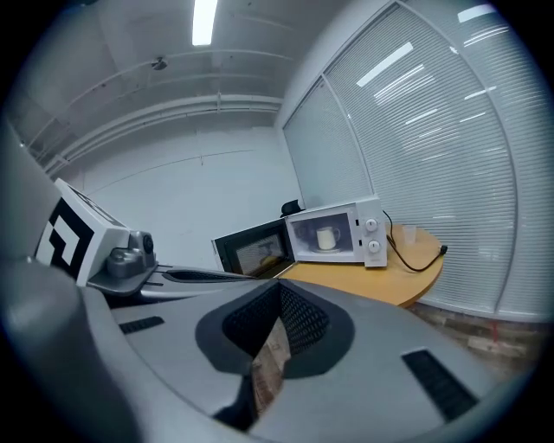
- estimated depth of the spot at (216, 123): 1.92 meters
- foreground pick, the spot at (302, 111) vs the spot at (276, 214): the spot at (302, 111)
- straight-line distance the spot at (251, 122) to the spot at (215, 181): 1.37 meters
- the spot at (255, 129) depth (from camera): 2.17 meters
